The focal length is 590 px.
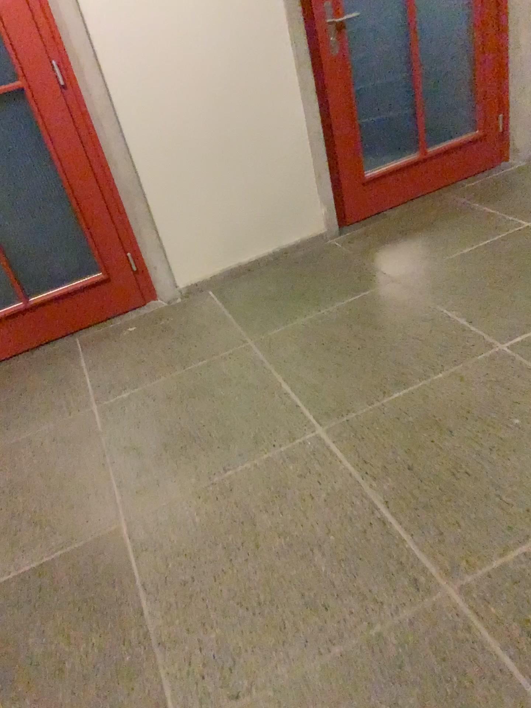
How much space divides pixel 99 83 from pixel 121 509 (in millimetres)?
1726

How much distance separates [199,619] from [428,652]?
558 mm

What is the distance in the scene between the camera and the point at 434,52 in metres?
3.04

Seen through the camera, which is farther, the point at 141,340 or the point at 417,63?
the point at 417,63

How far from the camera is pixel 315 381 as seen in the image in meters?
2.18

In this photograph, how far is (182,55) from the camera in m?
2.53

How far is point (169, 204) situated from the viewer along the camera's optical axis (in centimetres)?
279

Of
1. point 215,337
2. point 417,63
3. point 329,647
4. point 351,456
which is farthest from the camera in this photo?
point 417,63

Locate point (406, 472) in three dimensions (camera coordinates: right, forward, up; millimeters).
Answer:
(417, 1720, -370)

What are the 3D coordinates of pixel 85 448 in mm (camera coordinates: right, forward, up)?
(-655, 2160, -373)

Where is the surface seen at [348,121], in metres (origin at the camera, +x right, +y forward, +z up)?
(0.43, 3.01, 1.15)

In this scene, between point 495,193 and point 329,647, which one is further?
point 495,193

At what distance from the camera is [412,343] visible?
7.36ft

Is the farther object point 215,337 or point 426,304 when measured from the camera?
point 215,337

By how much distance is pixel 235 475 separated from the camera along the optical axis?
1.87 meters

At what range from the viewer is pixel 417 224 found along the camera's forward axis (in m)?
3.08

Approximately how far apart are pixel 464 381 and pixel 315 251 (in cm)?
131

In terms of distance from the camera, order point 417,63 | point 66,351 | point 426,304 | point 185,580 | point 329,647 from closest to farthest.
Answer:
1. point 329,647
2. point 185,580
3. point 426,304
4. point 66,351
5. point 417,63

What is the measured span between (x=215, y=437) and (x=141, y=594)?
2.01ft

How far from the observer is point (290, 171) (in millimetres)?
2967

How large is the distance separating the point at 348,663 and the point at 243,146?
7.42 ft

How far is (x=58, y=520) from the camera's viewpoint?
6.19 feet

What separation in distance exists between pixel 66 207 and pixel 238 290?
2.93 ft
